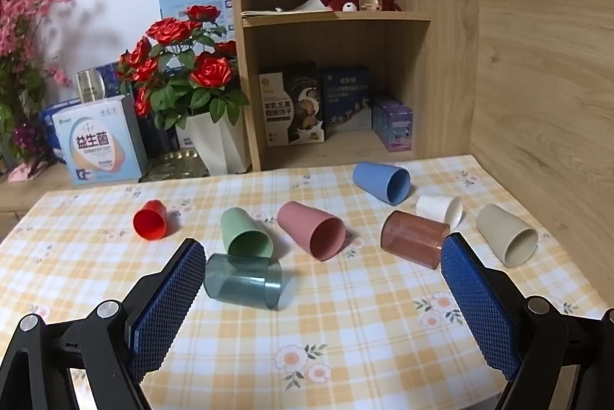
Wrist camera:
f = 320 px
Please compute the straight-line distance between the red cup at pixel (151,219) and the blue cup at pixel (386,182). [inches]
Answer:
Best guess: 18.0 in.
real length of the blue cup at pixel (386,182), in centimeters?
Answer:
Estimated 11.9 cm.
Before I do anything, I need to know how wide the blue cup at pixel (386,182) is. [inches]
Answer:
2.6 in, roughly.
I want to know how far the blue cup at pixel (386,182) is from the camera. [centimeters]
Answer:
Maybe 57.7 cm.
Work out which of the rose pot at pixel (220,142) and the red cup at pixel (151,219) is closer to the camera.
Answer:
The red cup is in front.
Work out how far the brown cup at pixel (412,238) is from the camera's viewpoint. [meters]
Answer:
The depth is 0.444 m.
